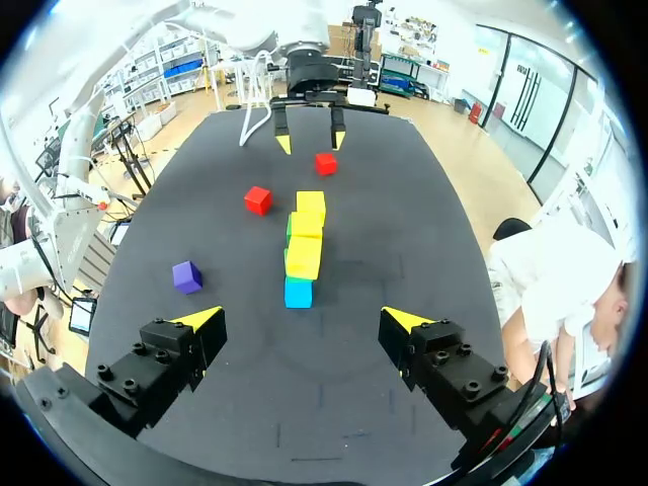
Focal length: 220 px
Give me the range from the camera to the purple cube at <185, 275>. In centimetres, please. Answer: roughly 23.6 centimetres
Tell me the distance from the viewpoint to pixel <213, 110>. In centimetres, please. Answer: roughly 236.8 centimetres
Please tell me the depth of pixel <295, 197> as seen from the camera. In centimetres, please. Answer: roughly 35.7 centimetres
Report the depth difference of pixel <297, 151> with respect to pixel <459, 298>. In centimetres, please. Answer: roughly 18.3 centimetres
